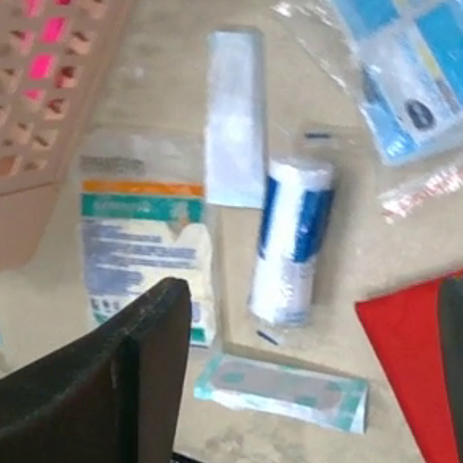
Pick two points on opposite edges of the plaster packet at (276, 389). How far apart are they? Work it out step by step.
Actual size ≈ 9.1 cm
Edge pixels: (200, 375), (365, 407)
Size in pixels = √((365 − 200)² + (407 − 375)²) = 168 px
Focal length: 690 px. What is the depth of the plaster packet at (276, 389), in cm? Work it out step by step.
Distance from the camera = focal length × actual size / size in pixels = 690 × 9.1 / 168 = 37.4 cm
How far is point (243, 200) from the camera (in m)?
0.358
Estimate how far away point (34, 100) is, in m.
0.357
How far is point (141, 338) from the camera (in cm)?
10.7
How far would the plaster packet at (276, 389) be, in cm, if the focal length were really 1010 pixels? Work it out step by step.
Distance from the camera = focal length × actual size / size in pixels = 1010 × 9.1 / 168 = 54.7 cm
